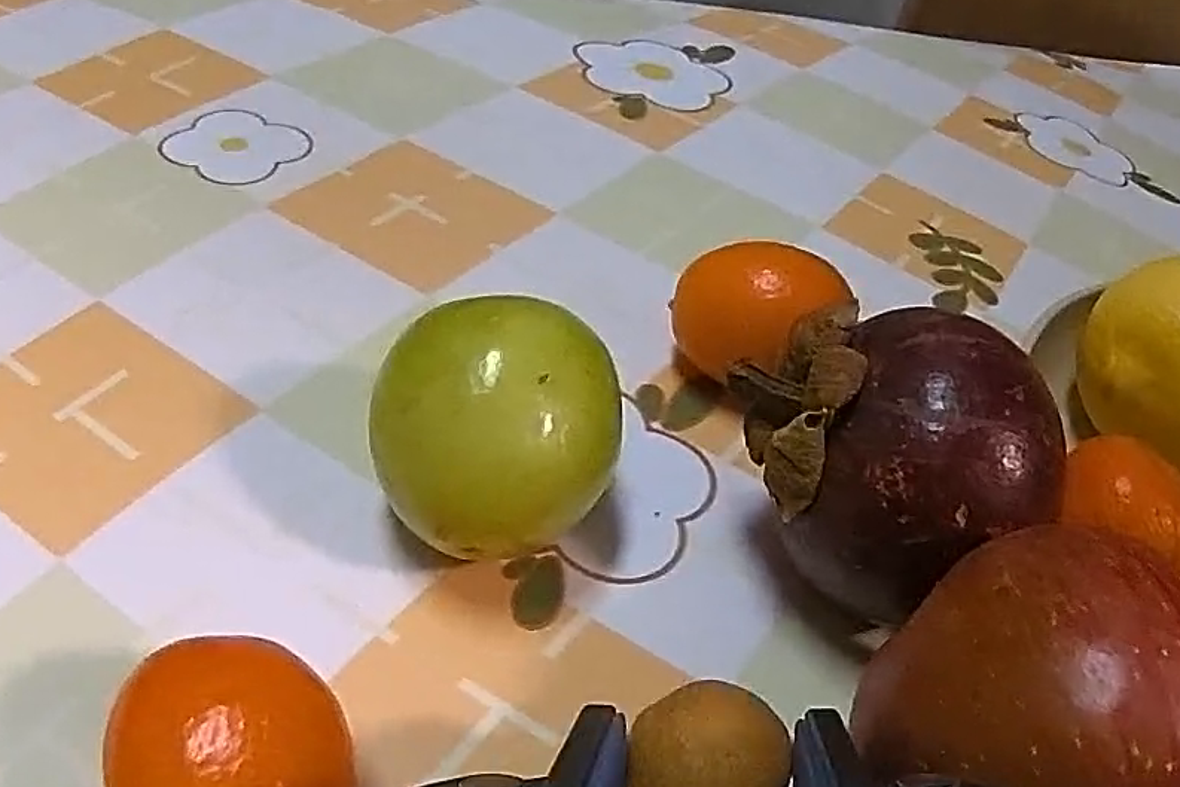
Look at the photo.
**Question:** Find the true width of the green apple located at (x=497, y=415). Roughly is fine.
**Answer:** 44 millimeters.

**Question:** The green apple located at (x=497, y=415) is how far from the small orange located at (x=1125, y=490)? Roughly is fine.
**Answer:** 129 millimeters.

